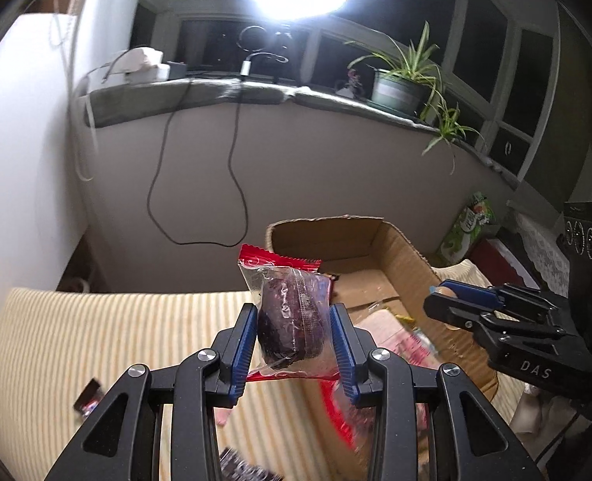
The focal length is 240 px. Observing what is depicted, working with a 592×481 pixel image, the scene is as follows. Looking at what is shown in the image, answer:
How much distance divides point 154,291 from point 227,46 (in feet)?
3.72

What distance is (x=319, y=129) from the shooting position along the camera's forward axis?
0.47 meters

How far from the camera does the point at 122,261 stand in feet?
1.70

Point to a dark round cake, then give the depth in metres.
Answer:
[290, 320], 0.104 metres

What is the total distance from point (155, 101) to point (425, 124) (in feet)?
2.10

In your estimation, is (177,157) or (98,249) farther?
(98,249)

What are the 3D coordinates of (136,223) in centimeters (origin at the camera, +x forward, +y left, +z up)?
(46.5, 36.9, 4.2)

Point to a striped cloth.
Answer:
(83,339)

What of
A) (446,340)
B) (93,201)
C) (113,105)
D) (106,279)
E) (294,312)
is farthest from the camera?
(106,279)

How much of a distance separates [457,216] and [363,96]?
2.502 feet

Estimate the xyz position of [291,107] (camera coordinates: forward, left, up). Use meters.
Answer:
(0.422, 0.009, 0.263)

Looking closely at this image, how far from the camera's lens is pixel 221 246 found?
0.57 m

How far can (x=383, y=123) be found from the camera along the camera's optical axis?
486 millimetres

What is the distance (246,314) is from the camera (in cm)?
10.7

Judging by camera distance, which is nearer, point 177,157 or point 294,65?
point 177,157

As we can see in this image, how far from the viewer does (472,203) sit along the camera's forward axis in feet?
2.32

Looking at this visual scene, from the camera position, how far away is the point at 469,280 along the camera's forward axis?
34.2cm

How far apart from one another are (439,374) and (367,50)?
1376 millimetres

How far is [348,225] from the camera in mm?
297
